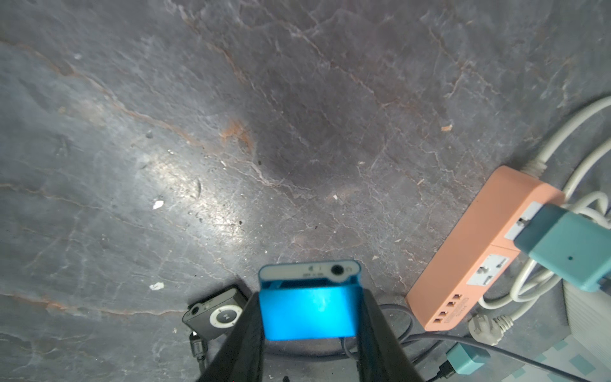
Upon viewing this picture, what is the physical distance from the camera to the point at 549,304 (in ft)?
1.197

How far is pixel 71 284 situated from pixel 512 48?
0.297m

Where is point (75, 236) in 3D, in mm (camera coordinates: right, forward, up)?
(-122, 111, -25)

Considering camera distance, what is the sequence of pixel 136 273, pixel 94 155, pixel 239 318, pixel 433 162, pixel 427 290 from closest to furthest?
1. pixel 239 318
2. pixel 94 155
3. pixel 136 273
4. pixel 433 162
5. pixel 427 290

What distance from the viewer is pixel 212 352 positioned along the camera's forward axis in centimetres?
18.0

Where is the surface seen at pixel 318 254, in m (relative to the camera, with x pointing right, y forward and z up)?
(0.008, 0.166, -0.050)

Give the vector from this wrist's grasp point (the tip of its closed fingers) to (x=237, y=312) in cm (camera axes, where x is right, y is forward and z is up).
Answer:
(-5.1, 5.9, -3.6)

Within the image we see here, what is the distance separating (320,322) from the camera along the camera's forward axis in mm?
84

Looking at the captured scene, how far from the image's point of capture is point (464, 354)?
31.4cm

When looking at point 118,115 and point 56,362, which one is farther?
point 56,362

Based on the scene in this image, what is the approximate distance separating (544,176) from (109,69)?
1.082ft

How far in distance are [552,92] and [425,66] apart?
4.75 inches

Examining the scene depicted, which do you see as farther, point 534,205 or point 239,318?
point 534,205

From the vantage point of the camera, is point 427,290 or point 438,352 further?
point 438,352

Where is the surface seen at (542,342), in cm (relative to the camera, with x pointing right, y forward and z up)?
(51.1, 46.4, -32.1)

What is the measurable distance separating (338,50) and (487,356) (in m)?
0.447

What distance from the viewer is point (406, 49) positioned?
11.7 centimetres

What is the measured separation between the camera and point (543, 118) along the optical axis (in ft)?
0.555

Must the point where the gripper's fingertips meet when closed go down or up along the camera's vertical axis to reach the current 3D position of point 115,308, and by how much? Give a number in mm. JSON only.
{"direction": "down", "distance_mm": 23}

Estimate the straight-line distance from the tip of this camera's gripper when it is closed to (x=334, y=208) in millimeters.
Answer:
69

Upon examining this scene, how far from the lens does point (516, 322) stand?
1.187ft

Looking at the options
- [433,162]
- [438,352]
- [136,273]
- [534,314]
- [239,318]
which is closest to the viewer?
[239,318]

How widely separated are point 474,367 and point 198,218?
0.437 metres

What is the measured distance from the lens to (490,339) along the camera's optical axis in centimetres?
27.9

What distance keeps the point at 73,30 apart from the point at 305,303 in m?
0.130

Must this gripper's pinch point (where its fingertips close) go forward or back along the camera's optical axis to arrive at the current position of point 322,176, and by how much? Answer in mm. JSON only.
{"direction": "forward", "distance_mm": 42}

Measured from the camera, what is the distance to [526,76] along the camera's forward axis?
14.7 cm
